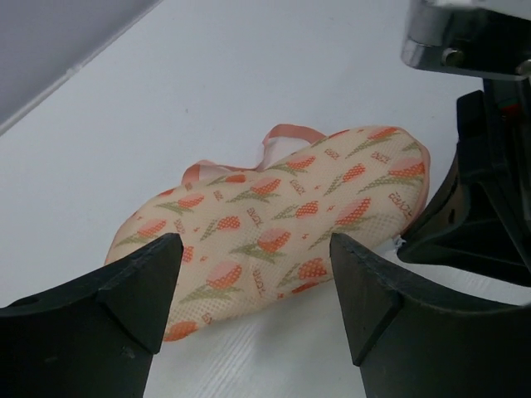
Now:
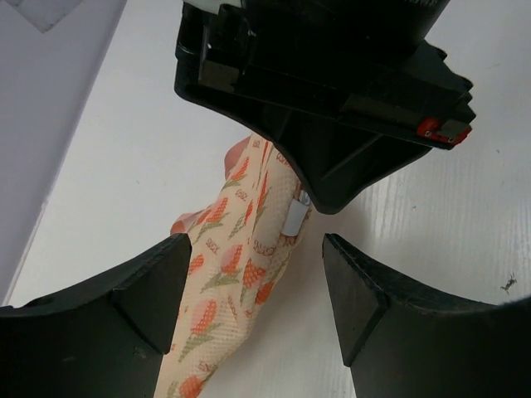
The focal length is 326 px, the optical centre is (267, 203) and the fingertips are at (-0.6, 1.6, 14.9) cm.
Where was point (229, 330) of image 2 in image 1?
[246, 299]
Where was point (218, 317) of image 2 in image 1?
[239, 282]
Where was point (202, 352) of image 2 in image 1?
[211, 306]
